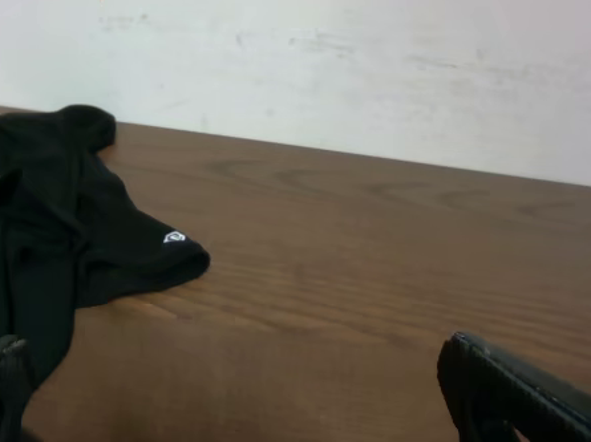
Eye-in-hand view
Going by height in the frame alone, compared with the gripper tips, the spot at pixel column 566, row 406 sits lower.
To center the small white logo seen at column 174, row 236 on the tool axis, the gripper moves 5 cm left and 12 cm down.
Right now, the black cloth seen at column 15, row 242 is 28 cm from the gripper tips.
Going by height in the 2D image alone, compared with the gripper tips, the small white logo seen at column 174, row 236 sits higher.
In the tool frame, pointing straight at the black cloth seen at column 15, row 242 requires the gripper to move down.
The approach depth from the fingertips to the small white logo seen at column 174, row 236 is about 25 cm.
